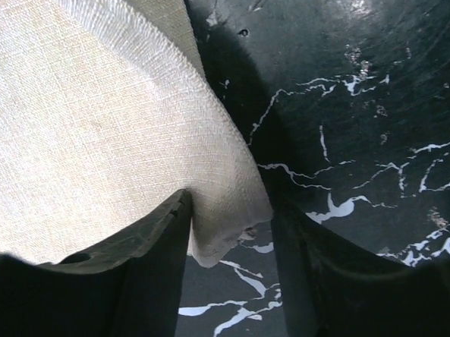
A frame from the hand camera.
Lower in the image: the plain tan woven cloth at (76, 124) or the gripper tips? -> The gripper tips are lower in the image.
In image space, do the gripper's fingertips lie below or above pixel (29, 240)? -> The gripper's fingertips appear above pixel (29, 240) in the photo.
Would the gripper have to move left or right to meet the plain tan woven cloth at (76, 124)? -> It's left for the plain tan woven cloth at (76, 124).
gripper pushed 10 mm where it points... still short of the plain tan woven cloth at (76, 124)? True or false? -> true
